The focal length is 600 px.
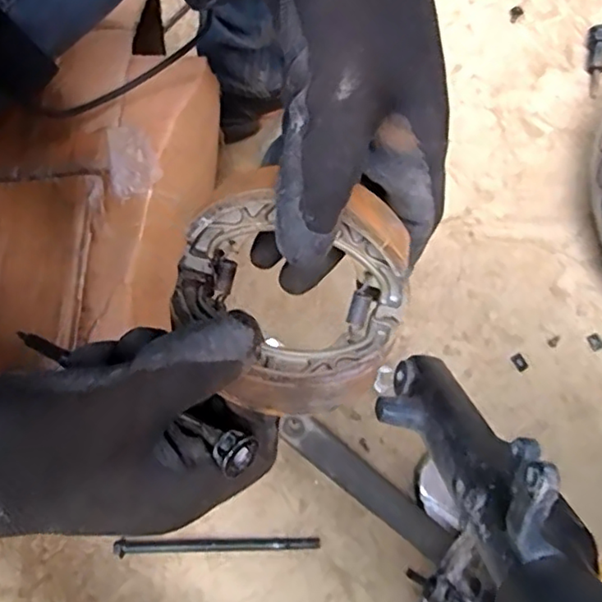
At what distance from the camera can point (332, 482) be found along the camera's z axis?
58.5cm

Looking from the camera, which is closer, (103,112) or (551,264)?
(103,112)

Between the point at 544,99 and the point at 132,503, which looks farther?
the point at 544,99

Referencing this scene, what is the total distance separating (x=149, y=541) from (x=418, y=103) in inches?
19.43

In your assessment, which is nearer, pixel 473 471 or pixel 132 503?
pixel 132 503

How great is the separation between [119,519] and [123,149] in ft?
0.898

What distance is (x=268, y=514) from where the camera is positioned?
580 mm

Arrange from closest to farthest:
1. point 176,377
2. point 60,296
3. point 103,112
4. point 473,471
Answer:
point 176,377 < point 473,471 < point 60,296 < point 103,112

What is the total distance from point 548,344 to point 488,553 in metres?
0.414

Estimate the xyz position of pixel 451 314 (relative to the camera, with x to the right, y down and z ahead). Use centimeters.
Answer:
(15.4, 1.4, 62.8)

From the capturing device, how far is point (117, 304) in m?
0.403

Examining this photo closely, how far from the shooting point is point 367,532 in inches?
22.66

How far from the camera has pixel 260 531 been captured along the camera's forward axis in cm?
57.5

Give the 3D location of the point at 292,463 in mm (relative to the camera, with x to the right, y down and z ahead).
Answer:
(-9, 157, 587)

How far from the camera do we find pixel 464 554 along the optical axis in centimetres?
49.3

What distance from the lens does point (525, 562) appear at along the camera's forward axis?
0.736ft

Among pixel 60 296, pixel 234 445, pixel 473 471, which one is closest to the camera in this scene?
pixel 234 445

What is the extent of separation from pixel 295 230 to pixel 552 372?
0.481 metres

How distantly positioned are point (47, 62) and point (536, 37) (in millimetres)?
563

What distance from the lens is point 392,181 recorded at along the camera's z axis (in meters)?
0.237

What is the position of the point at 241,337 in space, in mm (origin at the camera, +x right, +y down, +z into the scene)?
(-22, 13, 219)

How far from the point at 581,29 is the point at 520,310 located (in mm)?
337

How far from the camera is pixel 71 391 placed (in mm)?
204
